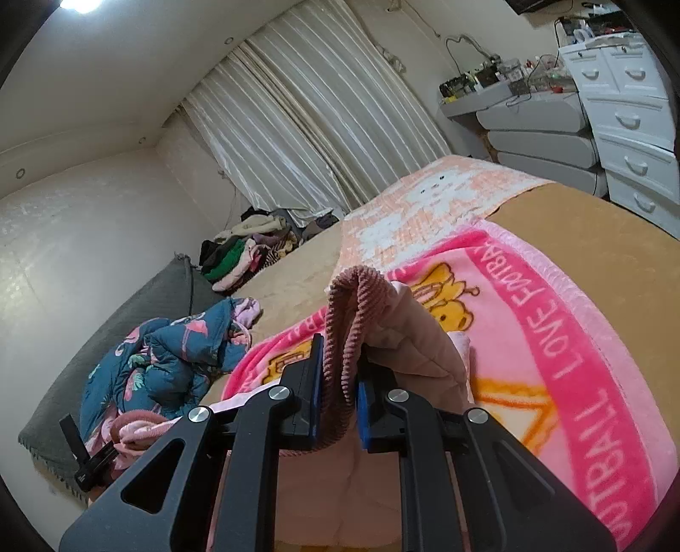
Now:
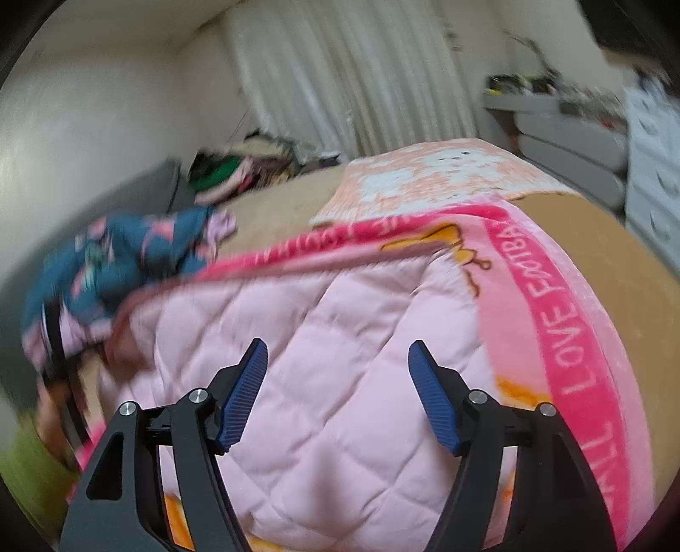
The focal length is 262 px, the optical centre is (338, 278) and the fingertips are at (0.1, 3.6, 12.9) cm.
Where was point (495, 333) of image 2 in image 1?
[491, 348]
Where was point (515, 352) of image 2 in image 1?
[509, 358]
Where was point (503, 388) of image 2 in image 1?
[504, 389]
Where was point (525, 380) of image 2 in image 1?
[521, 378]
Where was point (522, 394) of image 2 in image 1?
[519, 389]
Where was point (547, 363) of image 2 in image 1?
[536, 359]
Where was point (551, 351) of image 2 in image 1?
[539, 347]
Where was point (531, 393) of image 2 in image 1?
[527, 386]
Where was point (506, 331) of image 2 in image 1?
[500, 344]
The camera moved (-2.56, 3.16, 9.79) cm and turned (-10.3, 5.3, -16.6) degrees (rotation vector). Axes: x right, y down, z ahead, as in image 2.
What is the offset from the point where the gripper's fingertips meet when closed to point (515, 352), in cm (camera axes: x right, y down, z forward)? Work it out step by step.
Match in image 1: (509, 358)
Lens distortion: too large to triangulate
Depth ≈ 24.1 cm
Right of the camera ≈ 20.4 cm
Down from the camera ≈ 8.5 cm
Offset = (right, down, depth) - fingertips = (20.4, 8.5, 24.1) - (0.1, 3.6, 12.9) = (20.3, 4.9, 11.2) cm
Between the fingers? no
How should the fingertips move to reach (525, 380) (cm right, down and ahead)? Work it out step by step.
Match in image 1: (521, 378)
Lens distortion: too large to triangulate
Depth ≈ 20.9 cm
Right of the camera ≈ 20.0 cm
Down from the camera ≈ 10.8 cm
Offset = (right, down, depth) - fingertips = (20.0, 10.8, 20.9) - (0.1, 3.6, 12.9) = (19.9, 7.2, 8.0) cm
Between the fingers? no
